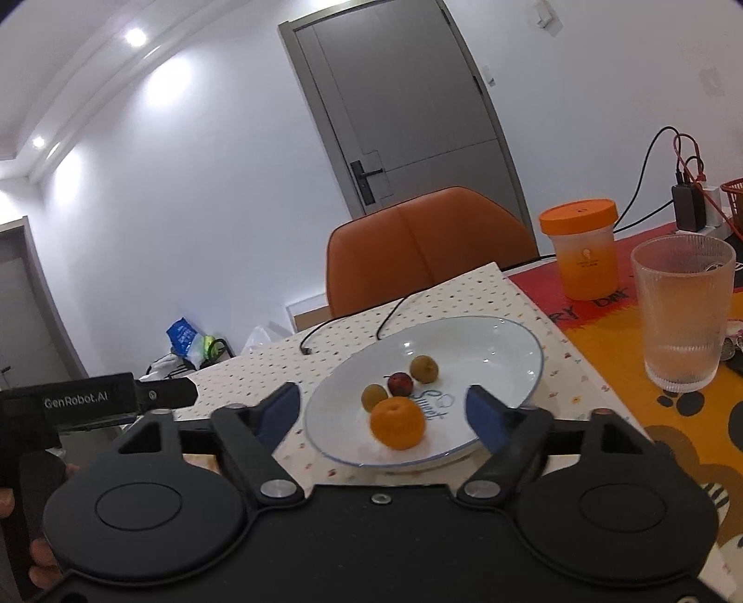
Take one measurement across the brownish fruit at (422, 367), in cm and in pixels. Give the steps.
Physical size ≈ 2.9 cm
Edge pixels: (413, 359), (435, 380)
Size in the image = sqrt((435 - 413)^2 + (380 - 359)^2) = 30 px
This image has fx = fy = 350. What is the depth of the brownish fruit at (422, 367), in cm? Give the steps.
Distance = focal length * physical size / size in the image = 350 * 2.9 / 30 = 33.8 cm
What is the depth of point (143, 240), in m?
1.813
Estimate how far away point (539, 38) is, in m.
0.788
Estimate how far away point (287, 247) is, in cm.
180.3
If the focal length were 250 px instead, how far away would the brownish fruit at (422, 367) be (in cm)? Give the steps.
Distance = focal length * physical size / size in the image = 250 * 2.9 / 30 = 24.2 cm
